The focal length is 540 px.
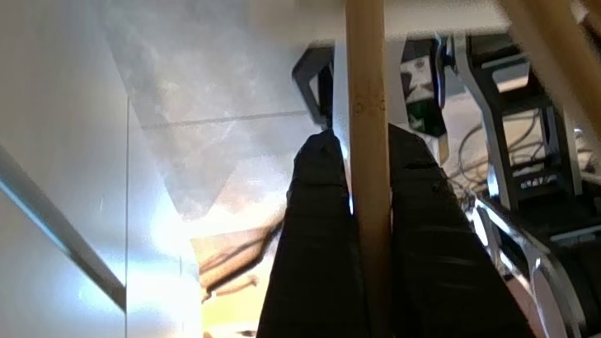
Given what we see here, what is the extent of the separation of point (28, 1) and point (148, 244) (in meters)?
0.514

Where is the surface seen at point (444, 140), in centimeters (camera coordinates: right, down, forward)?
(23.2, -4.6, 86.3)

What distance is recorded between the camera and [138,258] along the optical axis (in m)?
0.843

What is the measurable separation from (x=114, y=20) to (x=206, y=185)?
58.1cm

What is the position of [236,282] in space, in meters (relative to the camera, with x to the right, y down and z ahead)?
(-0.244, 0.429, 2.039)

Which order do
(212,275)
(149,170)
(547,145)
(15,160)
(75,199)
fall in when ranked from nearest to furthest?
1. (15,160)
2. (75,199)
3. (547,145)
4. (149,170)
5. (212,275)

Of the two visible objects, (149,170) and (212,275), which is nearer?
(149,170)

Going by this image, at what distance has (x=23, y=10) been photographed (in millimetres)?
492

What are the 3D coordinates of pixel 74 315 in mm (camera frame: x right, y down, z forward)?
(-219, 142, 523)

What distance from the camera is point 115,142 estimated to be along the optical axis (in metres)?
0.783

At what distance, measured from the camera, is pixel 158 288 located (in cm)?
96.0

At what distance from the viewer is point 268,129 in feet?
3.875

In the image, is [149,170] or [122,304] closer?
[122,304]

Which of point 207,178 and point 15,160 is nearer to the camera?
point 15,160

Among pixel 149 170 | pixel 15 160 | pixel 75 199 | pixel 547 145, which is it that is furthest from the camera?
pixel 149 170

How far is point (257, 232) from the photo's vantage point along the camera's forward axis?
1666 millimetres

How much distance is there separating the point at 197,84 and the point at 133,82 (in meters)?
0.116

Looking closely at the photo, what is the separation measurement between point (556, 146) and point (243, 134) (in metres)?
0.651

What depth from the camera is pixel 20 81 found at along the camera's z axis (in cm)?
46.3

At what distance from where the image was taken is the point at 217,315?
2346 mm

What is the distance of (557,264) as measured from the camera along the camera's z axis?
470 mm

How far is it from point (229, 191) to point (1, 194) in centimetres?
100.5

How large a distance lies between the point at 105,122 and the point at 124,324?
0.891ft
